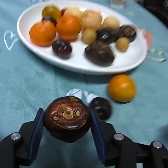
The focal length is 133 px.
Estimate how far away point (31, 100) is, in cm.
16.2
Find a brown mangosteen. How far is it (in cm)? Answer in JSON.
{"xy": [67, 122], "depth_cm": 10.1}
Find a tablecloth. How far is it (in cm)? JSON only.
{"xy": [2, 74], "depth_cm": 18.0}
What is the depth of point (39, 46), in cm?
20.8
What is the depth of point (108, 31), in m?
0.226
